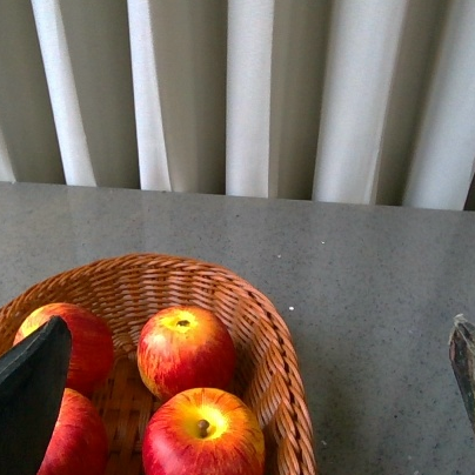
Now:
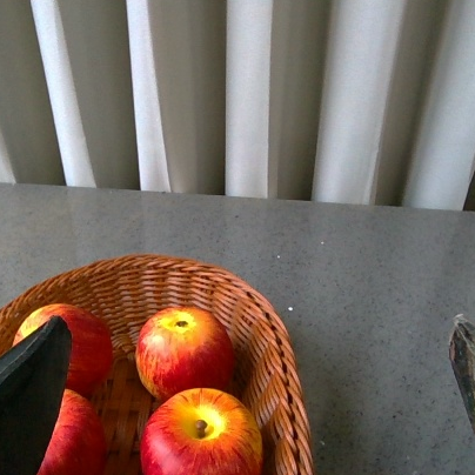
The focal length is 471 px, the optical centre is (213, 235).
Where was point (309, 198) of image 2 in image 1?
[310, 197]
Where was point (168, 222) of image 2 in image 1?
[169, 222]
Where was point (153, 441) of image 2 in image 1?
[155, 441]
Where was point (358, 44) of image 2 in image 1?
[359, 43]
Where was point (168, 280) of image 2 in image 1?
[169, 279]
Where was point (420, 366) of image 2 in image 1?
[421, 366]
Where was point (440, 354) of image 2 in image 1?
[441, 354]
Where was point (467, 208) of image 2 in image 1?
[468, 208]
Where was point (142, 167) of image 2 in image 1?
[143, 166]
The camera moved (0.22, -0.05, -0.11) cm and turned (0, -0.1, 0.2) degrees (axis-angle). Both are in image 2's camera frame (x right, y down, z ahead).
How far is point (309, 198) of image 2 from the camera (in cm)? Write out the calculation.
Same point in image 1: (310, 197)
Lens distortion: small
With the camera's turn undone = (310, 197) rotated by (0, 0.1, -0.2) degrees = (311, 197)
Parallax in x = 311 - 309 = 2 px, too small to triangulate
Depth ≈ 70.7 cm
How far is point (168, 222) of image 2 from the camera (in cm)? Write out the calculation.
Same point in image 1: (169, 222)
Lens distortion: small
With the camera's turn undone = (169, 222) rotated by (0, 0.1, -0.2) degrees = (170, 222)
Parallax in x = 170 - 168 = 2 px, too small to triangulate
Depth ≈ 62.6 cm
